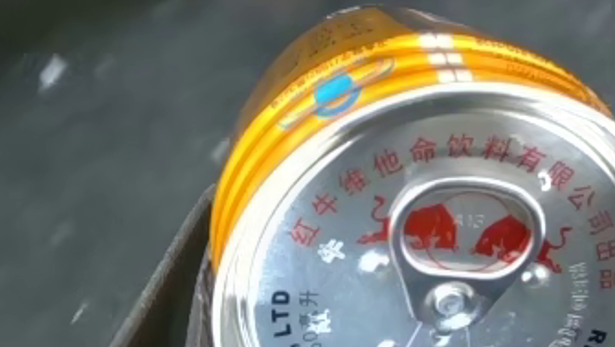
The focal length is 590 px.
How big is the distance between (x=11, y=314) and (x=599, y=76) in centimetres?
22.6

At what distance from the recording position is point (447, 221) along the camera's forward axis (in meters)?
0.076

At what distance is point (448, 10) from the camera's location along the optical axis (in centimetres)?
20.4

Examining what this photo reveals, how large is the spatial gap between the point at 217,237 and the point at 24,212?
14.0 centimetres

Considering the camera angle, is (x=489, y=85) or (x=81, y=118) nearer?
(x=489, y=85)

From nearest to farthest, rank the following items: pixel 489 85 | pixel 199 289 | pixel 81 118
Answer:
1. pixel 489 85
2. pixel 199 289
3. pixel 81 118

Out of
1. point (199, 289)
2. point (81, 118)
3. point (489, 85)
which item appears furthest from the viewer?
point (81, 118)

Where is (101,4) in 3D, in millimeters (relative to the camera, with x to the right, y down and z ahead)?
(-62, -51, 191)

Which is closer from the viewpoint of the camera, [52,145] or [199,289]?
[199,289]

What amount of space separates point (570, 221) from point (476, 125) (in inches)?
0.73

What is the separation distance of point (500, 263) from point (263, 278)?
0.103 feet

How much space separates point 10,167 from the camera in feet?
0.650

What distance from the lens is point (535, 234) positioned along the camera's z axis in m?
0.075

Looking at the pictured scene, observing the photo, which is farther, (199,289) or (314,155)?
(199,289)

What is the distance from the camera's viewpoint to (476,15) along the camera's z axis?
0.674 ft

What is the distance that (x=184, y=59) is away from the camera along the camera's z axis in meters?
0.197

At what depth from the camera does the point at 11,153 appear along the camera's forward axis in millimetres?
197

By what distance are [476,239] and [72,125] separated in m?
0.157

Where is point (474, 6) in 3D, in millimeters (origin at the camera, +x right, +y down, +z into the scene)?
(59, -58, 205)

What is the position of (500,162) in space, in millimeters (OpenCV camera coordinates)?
(25, -1, 73)

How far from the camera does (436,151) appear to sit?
7.3cm

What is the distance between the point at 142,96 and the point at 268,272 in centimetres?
13.5

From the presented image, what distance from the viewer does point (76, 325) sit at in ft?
0.692
